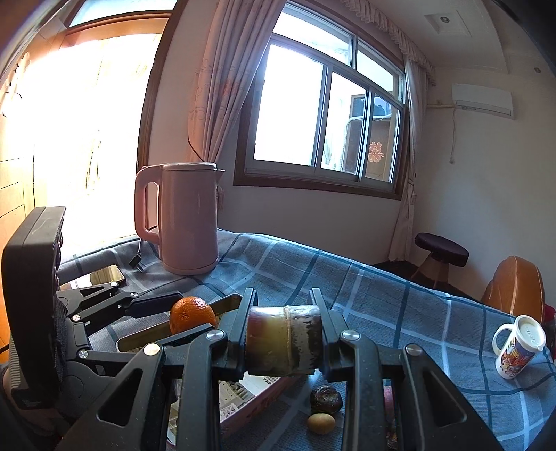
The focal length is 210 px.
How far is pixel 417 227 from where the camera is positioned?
216.5 centimetres

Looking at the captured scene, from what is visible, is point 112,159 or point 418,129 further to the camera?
point 418,129

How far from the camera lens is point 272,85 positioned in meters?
1.109

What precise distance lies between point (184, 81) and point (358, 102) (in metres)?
1.431

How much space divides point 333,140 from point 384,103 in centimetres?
88.6

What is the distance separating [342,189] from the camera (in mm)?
1590

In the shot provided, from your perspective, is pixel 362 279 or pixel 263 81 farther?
pixel 263 81

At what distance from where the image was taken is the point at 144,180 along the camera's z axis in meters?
0.354

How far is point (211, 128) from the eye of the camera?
2.939ft

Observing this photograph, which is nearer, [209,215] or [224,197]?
[209,215]

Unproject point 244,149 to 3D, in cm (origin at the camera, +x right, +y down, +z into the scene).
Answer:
(-20.1, -50.8, 111.6)

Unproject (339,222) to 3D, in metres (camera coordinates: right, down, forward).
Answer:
(0.482, -0.135, 1.704)

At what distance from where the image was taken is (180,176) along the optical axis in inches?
14.18

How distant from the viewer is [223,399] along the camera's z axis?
7.22 inches

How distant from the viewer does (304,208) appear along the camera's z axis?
1.475 metres

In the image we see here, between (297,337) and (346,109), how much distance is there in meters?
1.869

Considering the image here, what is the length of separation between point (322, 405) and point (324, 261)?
304mm
